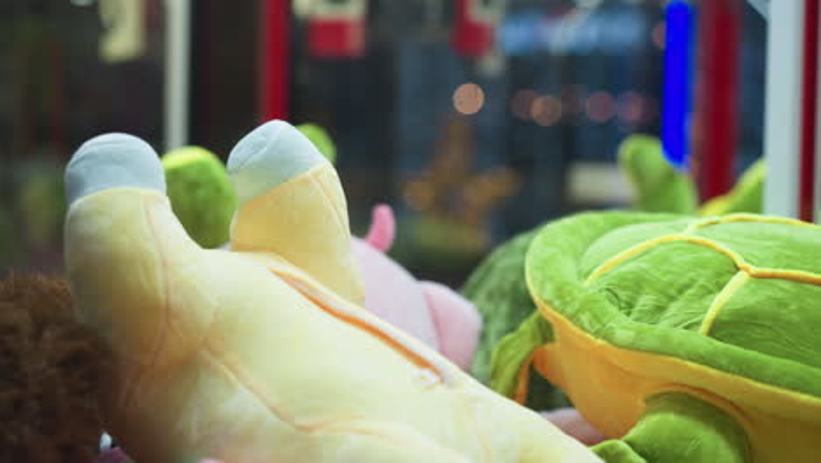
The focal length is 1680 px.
Tell me if the plush toy leg at column 293, row 206 would slide into a 1 inch opening without touching the sides. (yes/no) -> no
Of the plush toy leg at column 293, row 206 and the pink plush toy at column 414, row 297, which is a longer way from the camera? -> The more distant is the pink plush toy.
What's the overall length of the plush toy leg at column 293, row 206? A rough figure will do. -> close to 5 inches
Depth of the white plush foot at column 271, row 158 from the viewer? A rough figure will do. -> Roughly 43 inches from the viewpoint.
